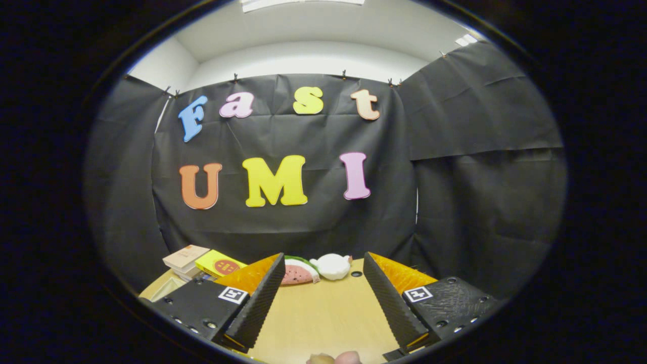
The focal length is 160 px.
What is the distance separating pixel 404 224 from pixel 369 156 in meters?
0.558

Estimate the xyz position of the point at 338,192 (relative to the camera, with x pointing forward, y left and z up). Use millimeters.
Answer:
(921, -58, -52)

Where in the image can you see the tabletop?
[323, 314]

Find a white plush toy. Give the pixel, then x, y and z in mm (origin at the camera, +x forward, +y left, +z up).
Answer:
[332,266], at (605, -20, -395)

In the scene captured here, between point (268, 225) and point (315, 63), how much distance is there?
1.421 meters

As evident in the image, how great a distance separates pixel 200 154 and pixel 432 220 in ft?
5.005

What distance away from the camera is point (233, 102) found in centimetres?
81.9

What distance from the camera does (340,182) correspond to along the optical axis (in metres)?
0.926

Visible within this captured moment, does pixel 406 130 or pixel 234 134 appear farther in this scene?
pixel 406 130

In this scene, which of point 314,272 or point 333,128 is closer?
point 314,272

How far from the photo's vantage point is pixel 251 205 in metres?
0.833

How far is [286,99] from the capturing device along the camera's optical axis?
0.882 meters

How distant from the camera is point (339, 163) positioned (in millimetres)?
931

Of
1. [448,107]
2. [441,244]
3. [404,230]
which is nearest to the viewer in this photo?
[448,107]

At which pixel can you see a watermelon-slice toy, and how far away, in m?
[299,272], 0.581 m

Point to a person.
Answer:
(334, 363)

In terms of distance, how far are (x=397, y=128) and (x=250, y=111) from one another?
96.8 centimetres

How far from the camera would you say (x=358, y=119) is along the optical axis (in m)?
0.948

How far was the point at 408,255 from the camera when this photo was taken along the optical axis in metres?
0.967

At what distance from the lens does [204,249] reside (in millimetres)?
609

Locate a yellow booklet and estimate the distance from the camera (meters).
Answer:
(220, 262), 0.550 meters

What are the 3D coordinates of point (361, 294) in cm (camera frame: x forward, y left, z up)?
(48.2, -13.1, -49.7)
